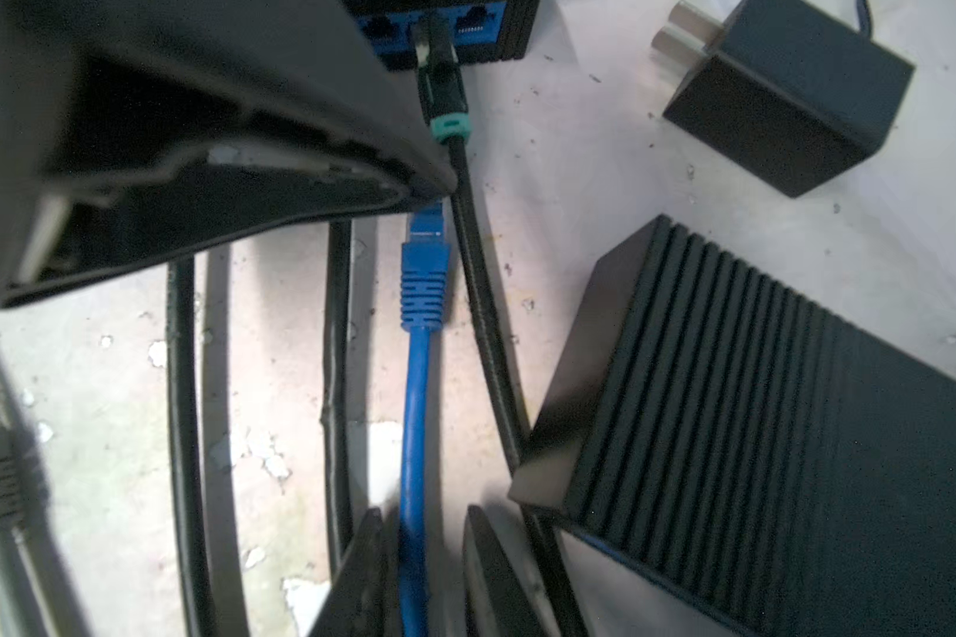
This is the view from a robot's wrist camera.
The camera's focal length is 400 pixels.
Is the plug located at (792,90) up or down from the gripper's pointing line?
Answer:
up
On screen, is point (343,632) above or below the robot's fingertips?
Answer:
below
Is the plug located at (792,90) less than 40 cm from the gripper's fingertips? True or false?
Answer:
true
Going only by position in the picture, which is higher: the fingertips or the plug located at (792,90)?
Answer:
the plug located at (792,90)
